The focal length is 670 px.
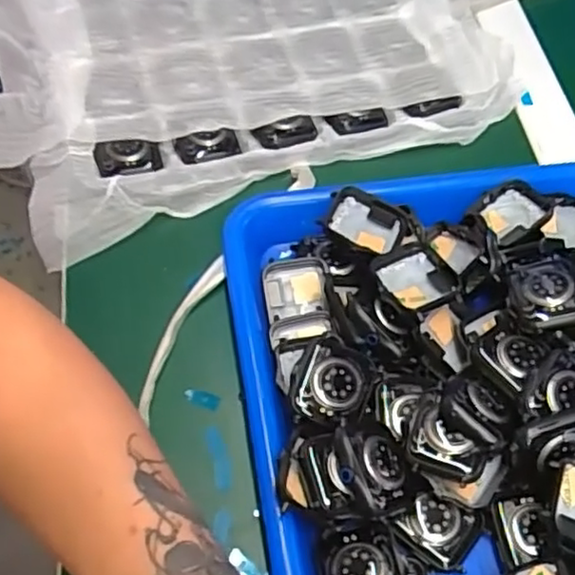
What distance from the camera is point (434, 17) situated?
490 millimetres

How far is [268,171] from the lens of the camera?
1.415ft

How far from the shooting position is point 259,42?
1.595 feet

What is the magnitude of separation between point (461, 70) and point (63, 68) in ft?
0.850

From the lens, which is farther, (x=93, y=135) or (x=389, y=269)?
(x=93, y=135)

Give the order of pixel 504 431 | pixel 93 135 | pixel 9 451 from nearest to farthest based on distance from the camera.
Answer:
pixel 9 451
pixel 504 431
pixel 93 135

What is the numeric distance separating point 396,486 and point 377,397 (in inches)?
1.92

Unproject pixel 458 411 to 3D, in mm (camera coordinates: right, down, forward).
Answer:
(77, 56, 291)

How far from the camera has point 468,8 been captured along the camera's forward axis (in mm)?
503

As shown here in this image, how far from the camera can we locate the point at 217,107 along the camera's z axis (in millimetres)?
447

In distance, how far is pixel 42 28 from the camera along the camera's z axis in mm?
487

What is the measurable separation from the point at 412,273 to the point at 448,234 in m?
0.038

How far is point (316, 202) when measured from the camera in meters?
0.385

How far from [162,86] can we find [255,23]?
92mm

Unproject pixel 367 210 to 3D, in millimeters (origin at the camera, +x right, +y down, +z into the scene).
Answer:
(46, -42, 384)

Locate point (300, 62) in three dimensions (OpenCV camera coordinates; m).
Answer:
(0.011, -0.149, 0.472)

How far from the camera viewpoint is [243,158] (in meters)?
0.423

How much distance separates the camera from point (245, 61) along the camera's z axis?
0.474m

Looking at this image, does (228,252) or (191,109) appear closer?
(228,252)

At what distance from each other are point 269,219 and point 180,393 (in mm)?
110

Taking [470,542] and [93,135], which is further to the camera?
[93,135]

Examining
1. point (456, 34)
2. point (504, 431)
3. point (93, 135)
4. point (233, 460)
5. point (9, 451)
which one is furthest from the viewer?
point (456, 34)

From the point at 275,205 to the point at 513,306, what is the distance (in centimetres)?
14.3
